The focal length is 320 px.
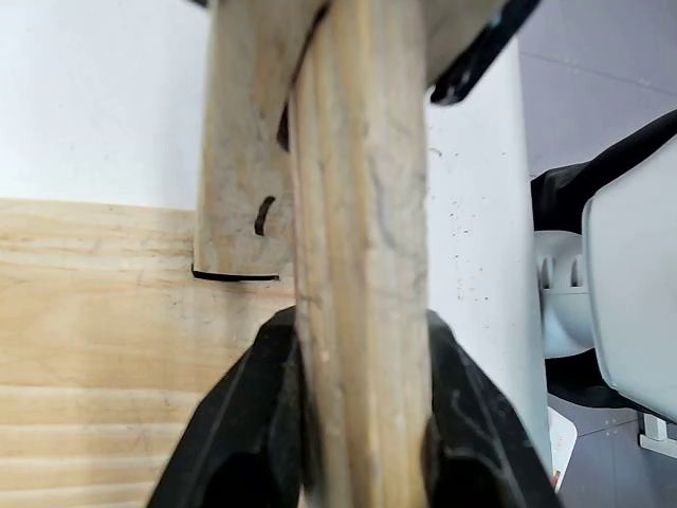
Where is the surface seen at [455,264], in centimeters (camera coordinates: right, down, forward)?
(7.2, -1.0, 21.7)

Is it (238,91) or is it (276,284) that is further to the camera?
(276,284)

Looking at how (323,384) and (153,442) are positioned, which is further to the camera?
(153,442)

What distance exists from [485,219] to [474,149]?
51 mm

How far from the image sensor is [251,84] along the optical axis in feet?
0.185

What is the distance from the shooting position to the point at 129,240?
149mm

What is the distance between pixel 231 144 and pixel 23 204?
0.131 m

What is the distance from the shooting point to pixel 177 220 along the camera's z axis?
6.18 inches

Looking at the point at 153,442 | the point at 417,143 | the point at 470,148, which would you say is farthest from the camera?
the point at 470,148

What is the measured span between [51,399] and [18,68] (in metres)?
0.149

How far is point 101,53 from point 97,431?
176 millimetres

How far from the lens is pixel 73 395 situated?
0.136 m

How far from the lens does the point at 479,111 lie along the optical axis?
23.2cm

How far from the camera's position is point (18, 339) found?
0.131 m

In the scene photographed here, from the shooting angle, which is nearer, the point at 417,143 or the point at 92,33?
the point at 417,143

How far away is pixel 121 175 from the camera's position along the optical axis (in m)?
0.152

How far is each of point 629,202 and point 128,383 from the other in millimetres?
276

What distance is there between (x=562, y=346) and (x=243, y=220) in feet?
0.793

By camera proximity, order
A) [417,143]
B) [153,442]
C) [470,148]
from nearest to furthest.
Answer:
[417,143] → [153,442] → [470,148]

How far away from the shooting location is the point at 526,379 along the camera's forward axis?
229mm

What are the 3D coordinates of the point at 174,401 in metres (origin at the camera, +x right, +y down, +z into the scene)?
(-0.081, 0.057, 0.149)

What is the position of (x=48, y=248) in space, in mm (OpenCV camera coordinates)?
(-131, -14, 139)

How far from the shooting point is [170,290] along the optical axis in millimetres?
153
